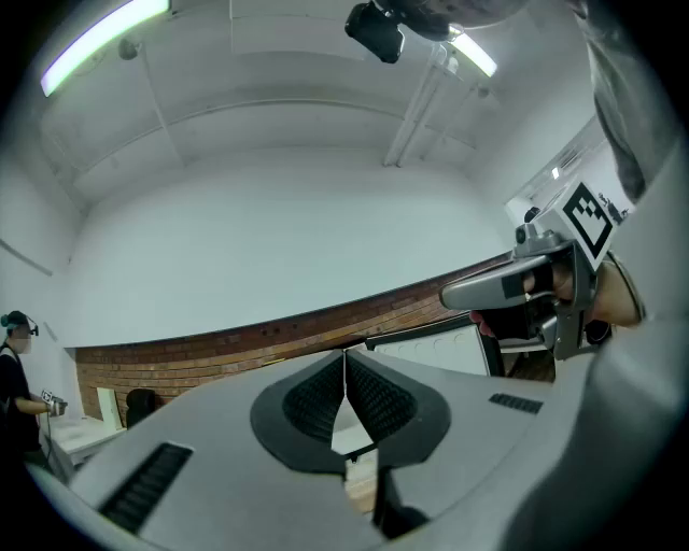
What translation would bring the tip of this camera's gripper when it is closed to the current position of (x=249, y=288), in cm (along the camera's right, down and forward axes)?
(-54.1, 3.4, 72.5)

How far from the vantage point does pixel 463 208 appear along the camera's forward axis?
175.1 centimetres

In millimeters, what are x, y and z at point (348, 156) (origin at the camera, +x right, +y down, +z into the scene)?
(42, -1257, 1529)

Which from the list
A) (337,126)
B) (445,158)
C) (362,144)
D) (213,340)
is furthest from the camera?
(445,158)

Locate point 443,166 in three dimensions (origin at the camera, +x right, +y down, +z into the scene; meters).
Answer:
(1.591, -1.732, 2.109)

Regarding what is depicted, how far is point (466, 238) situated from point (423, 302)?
967 millimetres

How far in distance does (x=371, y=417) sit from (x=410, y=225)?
1.47 meters

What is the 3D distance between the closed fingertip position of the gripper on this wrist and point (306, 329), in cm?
93.2

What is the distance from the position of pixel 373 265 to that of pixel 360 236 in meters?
0.24

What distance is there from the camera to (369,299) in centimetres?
114.0

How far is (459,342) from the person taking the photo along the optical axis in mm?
336

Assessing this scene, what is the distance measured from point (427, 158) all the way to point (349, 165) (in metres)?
1.49

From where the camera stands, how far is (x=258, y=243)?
942 millimetres

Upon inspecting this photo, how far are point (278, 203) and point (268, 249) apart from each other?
38.4cm

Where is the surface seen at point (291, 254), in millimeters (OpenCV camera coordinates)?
(-327, -116, 970)

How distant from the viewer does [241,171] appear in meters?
1.13

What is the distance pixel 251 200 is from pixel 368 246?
0.93 metres

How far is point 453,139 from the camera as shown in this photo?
1743 millimetres

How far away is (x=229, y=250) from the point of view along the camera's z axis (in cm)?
88.1

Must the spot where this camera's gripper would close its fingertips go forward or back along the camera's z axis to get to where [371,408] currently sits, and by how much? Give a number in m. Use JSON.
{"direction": "back", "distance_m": 0.033}

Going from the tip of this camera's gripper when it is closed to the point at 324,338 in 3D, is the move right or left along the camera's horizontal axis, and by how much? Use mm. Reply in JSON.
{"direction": "left", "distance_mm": 131}

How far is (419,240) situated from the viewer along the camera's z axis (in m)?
1.29

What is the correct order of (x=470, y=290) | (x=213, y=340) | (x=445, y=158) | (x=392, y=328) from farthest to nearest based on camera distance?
1. (x=445, y=158)
2. (x=392, y=328)
3. (x=213, y=340)
4. (x=470, y=290)

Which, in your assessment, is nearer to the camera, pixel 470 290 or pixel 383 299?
pixel 470 290

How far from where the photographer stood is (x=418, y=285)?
4.252 ft

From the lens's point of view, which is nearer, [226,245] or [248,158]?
[226,245]

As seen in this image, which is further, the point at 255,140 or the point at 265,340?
the point at 255,140
